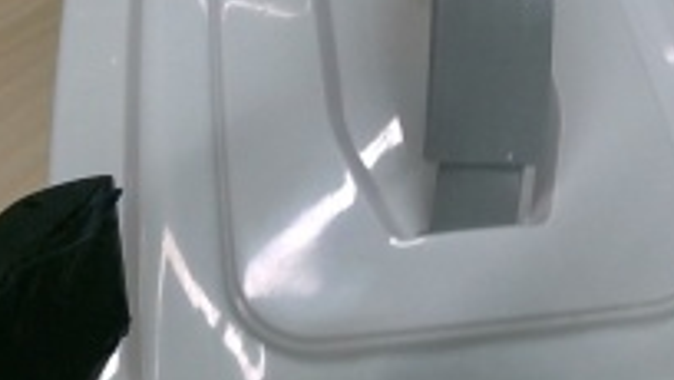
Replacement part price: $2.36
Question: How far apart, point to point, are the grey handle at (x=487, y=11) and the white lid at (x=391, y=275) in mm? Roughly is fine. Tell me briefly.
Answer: That's roughly 68 mm.

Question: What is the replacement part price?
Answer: The replacement part price is $2.36.

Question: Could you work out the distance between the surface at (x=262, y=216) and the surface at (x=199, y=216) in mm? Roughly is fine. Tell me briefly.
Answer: 16 mm or so.

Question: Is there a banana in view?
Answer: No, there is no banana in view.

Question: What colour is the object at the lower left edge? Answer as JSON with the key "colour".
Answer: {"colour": "black"}

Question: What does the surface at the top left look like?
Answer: It is a light brown surface that looks like wood.

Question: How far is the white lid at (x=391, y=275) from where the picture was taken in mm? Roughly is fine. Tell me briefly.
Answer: Close to 180 mm.

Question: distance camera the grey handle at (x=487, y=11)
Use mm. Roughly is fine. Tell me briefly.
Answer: Somewhere near 167 mm.

